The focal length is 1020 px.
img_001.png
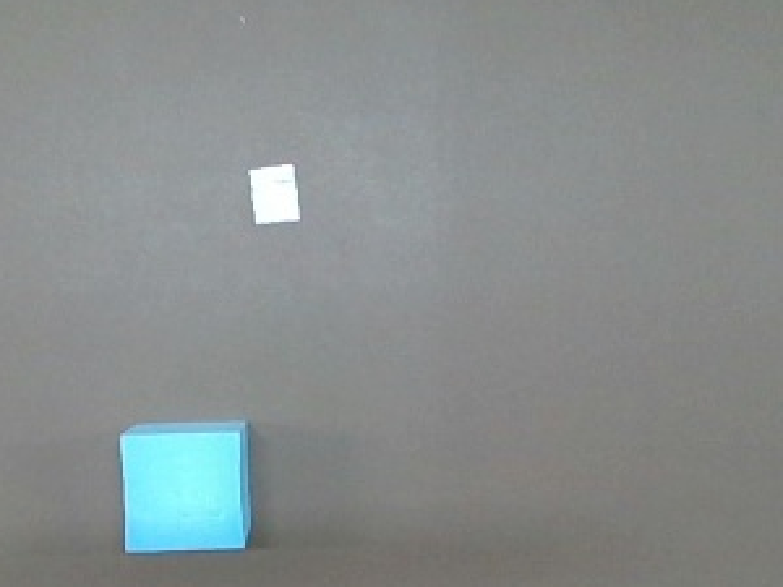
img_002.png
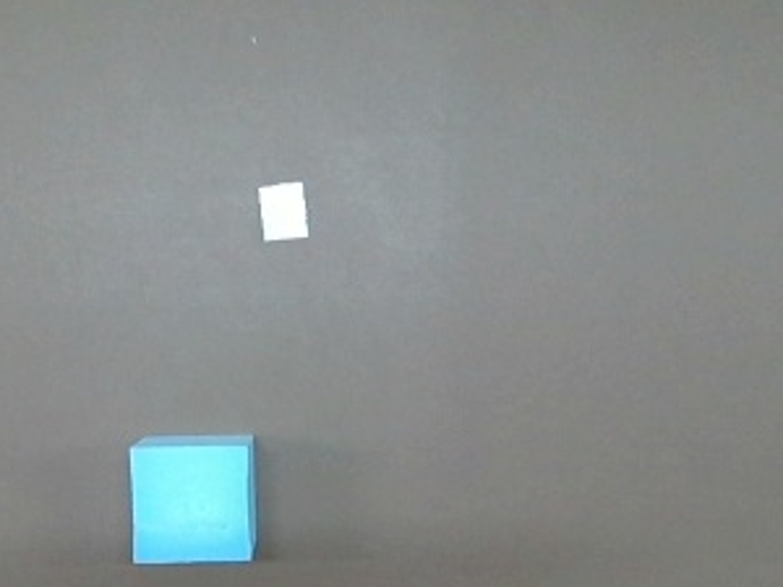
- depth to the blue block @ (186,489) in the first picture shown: 503 millimetres
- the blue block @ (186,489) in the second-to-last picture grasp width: 62 millimetres
